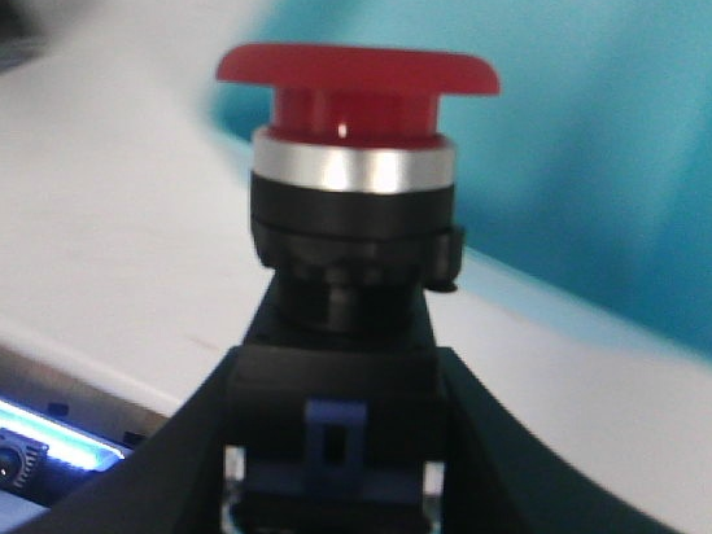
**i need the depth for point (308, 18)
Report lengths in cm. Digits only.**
33.0

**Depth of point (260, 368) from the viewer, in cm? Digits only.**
8.7

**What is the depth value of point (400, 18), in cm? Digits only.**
34.6

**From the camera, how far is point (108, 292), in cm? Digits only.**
31.4

